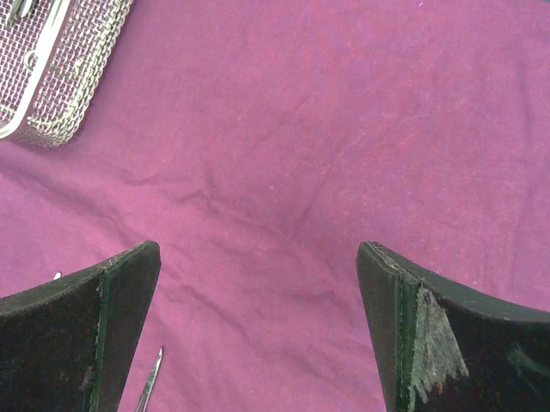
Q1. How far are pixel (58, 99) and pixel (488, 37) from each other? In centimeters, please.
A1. About 33.1 cm, straight-line.

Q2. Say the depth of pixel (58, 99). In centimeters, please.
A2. It's roughly 25.4 cm from the lens.

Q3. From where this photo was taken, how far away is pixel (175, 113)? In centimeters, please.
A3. I'd estimate 28.8 cm.

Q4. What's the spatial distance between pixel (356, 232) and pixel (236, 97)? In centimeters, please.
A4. About 14.8 cm.

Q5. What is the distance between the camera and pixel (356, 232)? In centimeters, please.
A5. Roughly 26.8 cm from the viewpoint.

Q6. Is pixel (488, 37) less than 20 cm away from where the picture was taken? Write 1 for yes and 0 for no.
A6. 0

